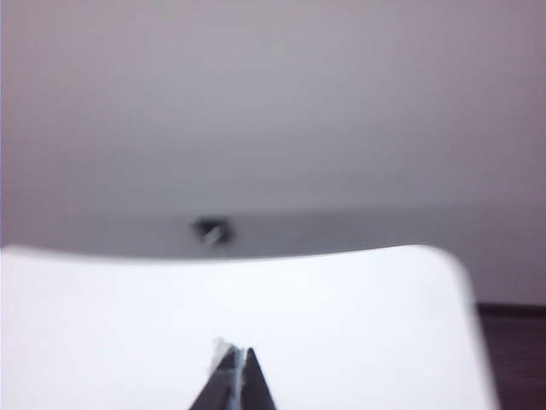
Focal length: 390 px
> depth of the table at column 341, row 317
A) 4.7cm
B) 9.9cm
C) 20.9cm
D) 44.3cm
D)
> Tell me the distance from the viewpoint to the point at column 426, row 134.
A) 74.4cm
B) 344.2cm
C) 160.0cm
A)
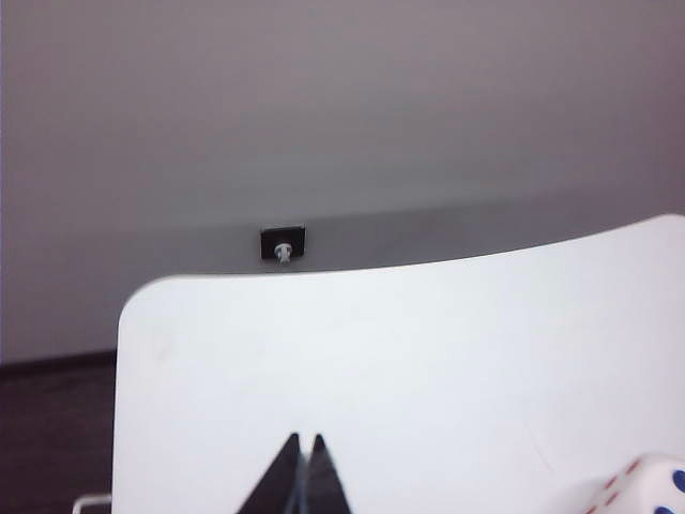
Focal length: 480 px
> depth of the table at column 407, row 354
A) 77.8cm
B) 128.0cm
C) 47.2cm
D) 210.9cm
C)
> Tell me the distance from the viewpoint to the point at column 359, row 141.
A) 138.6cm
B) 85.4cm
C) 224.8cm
B)
